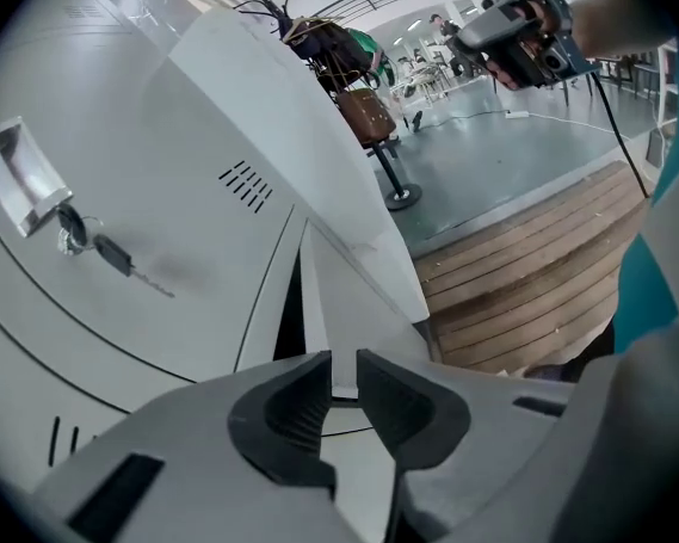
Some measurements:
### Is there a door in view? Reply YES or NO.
YES

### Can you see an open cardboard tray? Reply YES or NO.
NO

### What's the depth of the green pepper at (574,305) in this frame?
green pepper not visible

